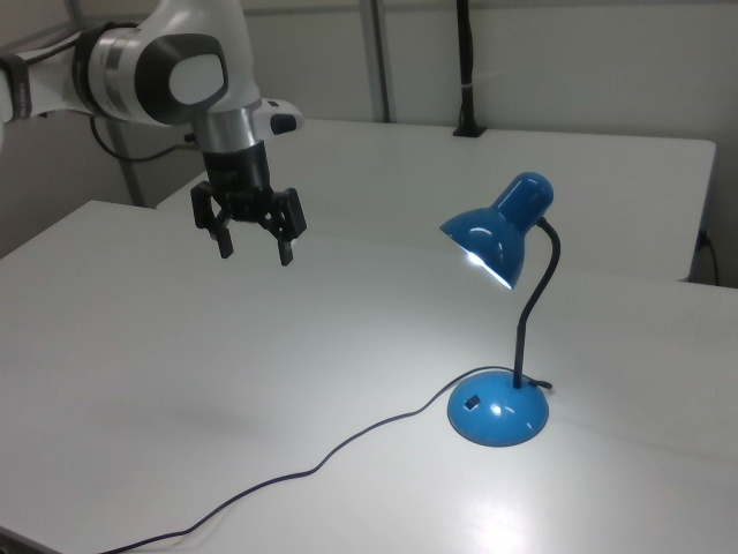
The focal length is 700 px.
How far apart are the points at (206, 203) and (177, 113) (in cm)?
21.4
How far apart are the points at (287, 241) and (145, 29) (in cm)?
30.1
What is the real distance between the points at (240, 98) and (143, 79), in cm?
13.0
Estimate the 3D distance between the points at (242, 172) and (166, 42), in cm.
18.4
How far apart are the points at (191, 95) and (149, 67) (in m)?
0.050
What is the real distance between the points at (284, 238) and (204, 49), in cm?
25.7
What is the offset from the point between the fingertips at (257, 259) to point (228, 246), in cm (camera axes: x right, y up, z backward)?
-4.1, 1.7, -1.1
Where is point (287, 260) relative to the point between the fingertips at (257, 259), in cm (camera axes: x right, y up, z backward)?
4.3, -0.2, 2.9
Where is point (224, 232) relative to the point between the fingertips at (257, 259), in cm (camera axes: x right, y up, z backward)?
-4.4, 3.5, 0.3
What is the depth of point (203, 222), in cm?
91.8
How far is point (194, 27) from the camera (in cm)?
71.8
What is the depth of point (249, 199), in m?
0.869
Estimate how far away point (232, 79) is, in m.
0.772
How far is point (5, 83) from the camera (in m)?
0.667
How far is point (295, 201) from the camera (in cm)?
86.9
